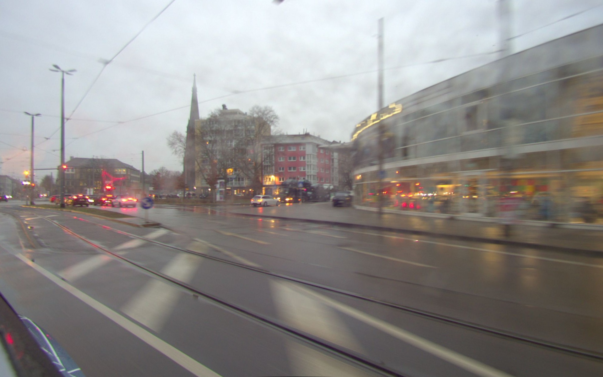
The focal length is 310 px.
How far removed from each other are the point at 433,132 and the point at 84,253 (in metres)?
16.9

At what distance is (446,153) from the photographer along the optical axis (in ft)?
55.1

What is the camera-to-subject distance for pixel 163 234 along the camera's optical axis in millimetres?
11564

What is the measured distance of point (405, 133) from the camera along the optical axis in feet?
79.7

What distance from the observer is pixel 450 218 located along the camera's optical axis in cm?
1602

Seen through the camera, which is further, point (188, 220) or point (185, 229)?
point (188, 220)

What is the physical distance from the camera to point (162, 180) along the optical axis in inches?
2354

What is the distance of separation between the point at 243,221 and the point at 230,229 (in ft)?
18.2

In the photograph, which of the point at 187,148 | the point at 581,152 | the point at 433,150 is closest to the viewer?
the point at 581,152

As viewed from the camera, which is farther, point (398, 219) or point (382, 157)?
point (382, 157)

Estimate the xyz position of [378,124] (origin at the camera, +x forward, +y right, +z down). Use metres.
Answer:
(22.76, 5.93, -4.46)

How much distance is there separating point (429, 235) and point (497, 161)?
680 centimetres

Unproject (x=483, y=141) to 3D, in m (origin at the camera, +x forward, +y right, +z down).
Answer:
(14.66, 8.75, -2.10)

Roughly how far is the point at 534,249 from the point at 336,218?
1079 cm

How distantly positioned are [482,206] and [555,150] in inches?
173

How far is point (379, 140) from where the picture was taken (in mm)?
20170

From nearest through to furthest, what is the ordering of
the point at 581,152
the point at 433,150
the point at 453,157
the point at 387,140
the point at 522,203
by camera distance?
the point at 522,203
the point at 581,152
the point at 453,157
the point at 433,150
the point at 387,140

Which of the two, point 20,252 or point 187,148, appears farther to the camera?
point 187,148

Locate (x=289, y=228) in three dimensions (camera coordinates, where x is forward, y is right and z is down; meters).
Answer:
(13.79, -0.31, 1.77)

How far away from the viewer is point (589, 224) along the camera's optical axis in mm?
11301

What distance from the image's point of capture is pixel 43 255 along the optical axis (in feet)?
25.5

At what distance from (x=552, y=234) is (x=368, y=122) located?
15445 mm

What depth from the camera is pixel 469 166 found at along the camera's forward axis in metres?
16.7
